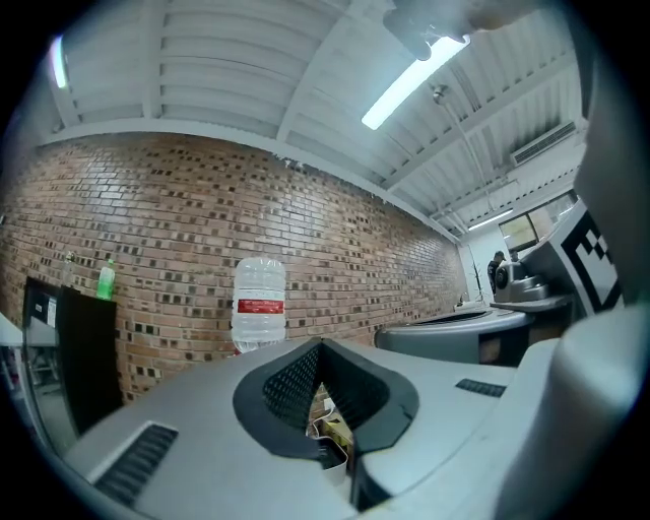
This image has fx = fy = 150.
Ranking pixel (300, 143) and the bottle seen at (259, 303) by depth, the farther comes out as pixel (300, 143).
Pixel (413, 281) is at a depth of 5.8 feet.
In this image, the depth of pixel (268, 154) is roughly 4.0 feet.
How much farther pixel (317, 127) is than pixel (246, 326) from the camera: 2.9 feet.
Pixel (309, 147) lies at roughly 5.2 feet from the camera.
